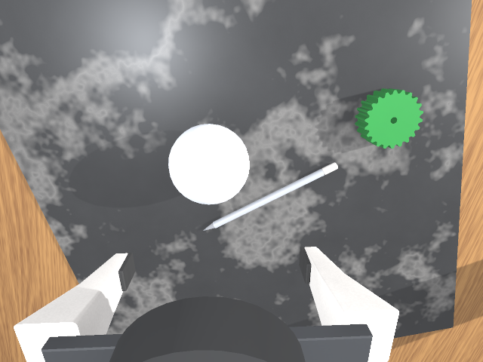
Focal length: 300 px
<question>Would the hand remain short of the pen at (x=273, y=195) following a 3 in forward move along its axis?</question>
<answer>Yes</answer>
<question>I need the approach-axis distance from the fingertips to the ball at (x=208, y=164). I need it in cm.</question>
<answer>7.3 cm</answer>
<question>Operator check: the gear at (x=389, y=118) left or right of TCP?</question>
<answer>Right</answer>
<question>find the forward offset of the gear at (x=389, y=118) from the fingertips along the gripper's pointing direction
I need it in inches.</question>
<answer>4.5 in</answer>
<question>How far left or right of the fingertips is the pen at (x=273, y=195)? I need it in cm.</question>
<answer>4.8 cm right</answer>
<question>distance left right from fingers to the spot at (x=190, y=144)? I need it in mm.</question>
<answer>22 mm left</answer>
